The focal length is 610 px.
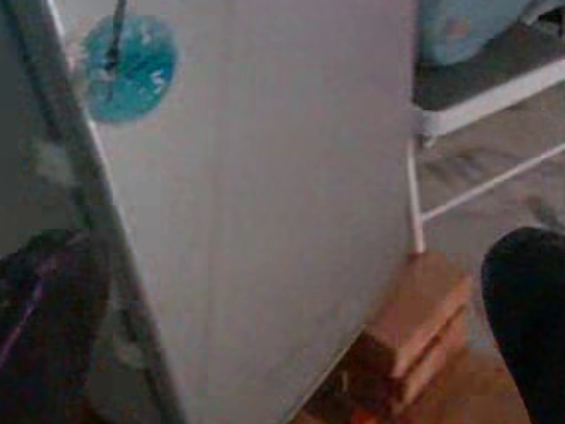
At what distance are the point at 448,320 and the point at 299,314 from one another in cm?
33.8

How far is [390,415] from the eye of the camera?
907mm

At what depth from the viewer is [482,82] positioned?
38.23 inches

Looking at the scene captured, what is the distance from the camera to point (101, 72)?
14.41 inches

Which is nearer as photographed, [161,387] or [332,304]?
[161,387]

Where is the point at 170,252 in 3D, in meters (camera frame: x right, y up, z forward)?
(-0.087, -0.031, 0.465)

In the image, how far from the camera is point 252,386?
63.2cm

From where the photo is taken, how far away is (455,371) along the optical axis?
38.61 inches

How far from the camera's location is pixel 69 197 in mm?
419

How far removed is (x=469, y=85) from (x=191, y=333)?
65.5 cm

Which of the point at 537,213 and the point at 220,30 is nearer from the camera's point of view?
the point at 220,30

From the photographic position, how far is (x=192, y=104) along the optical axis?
0.43m

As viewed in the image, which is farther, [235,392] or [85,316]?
[235,392]

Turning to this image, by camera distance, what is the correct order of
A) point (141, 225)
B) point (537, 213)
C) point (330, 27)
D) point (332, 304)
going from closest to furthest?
point (141, 225) < point (330, 27) < point (332, 304) < point (537, 213)

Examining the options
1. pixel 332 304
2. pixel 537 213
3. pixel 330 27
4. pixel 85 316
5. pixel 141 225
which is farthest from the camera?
pixel 537 213

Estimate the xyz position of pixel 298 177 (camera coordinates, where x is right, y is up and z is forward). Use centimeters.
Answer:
(1.4, 3.2, 57.8)

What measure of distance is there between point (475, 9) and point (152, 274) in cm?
72.0

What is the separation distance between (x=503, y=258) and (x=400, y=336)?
30.12 inches

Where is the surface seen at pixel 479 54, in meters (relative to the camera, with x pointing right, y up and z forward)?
(0.331, 0.265, 1.041)

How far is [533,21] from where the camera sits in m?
1.12

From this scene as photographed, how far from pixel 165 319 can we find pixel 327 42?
0.28 m

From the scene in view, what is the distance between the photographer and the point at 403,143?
2.550 feet

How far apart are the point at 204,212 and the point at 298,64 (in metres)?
0.15
